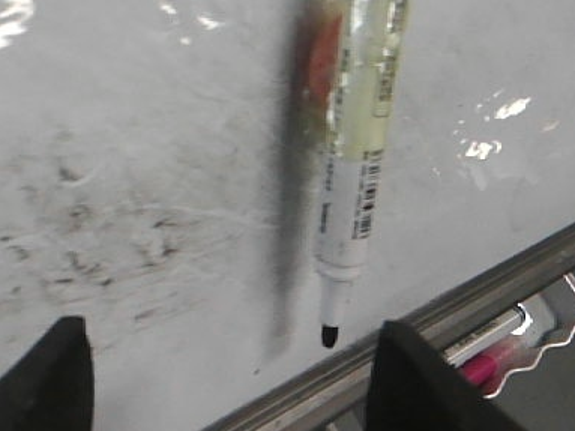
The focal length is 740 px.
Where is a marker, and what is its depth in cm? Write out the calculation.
Position in the image: (362, 93)
Endpoints: (333, 83), (392, 92)
Size in the image = sqrt((392 - 333)^2 + (92 - 83)^2) = 60 px
True size: about 1.5 cm
Depth = focal length * true size / size in the image = 740 * 1.5 / 60 = 18.5 cm
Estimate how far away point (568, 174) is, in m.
0.312
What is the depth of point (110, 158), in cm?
17.4
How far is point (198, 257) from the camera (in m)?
0.198
